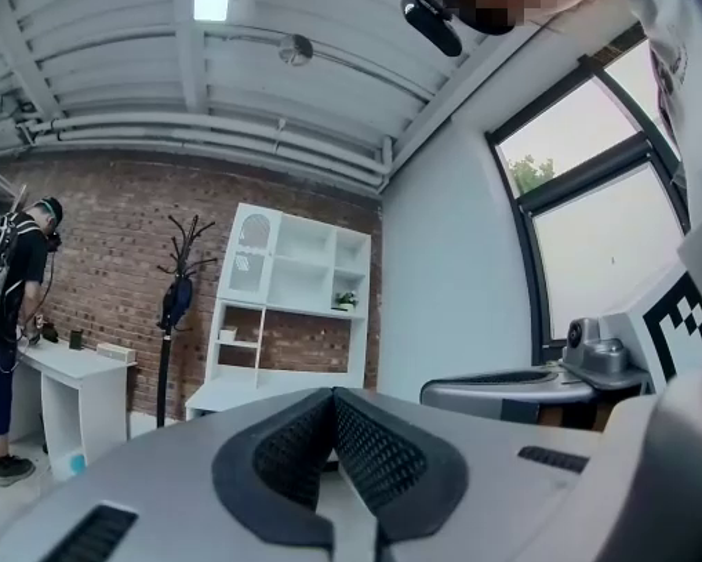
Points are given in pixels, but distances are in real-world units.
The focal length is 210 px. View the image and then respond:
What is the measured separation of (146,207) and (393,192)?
2295mm

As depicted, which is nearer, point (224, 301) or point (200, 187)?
point (224, 301)

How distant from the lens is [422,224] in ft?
5.36

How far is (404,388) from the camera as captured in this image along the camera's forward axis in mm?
1480

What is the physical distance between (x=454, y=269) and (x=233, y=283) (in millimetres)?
1393

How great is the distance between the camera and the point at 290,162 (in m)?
1.69

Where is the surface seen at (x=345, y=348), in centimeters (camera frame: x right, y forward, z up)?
(-4.1, 170.8, -56.9)

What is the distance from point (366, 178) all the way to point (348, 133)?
1.683 ft

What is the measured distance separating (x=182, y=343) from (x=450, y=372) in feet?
5.94

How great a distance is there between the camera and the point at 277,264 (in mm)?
1426

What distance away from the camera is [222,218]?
1.50m

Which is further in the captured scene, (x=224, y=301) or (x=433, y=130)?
(x=433, y=130)

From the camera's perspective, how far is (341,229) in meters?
1.58

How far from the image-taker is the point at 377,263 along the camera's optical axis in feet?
6.67

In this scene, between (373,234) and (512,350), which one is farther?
(373,234)

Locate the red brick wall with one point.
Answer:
[111,247]

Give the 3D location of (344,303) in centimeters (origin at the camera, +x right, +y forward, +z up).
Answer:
(-5.2, 159.0, -16.9)

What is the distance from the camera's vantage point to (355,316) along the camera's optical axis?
1465mm
